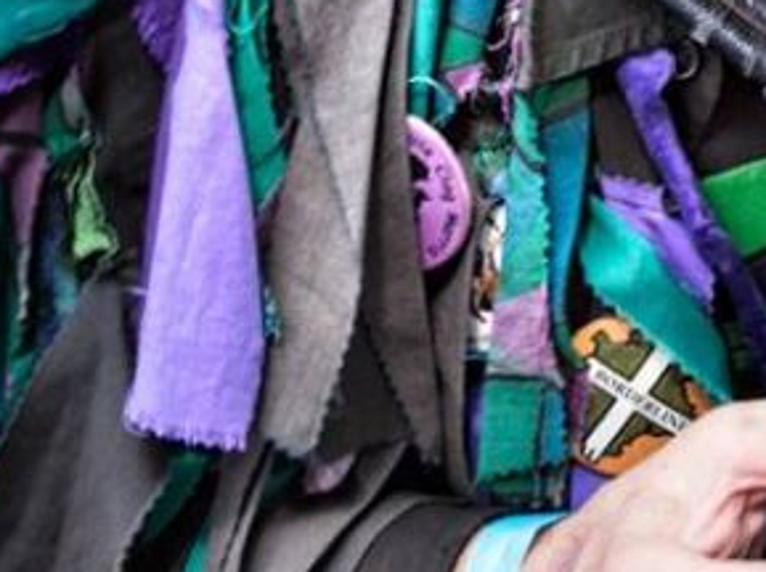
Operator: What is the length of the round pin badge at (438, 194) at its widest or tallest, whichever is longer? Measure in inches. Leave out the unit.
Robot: 1.3
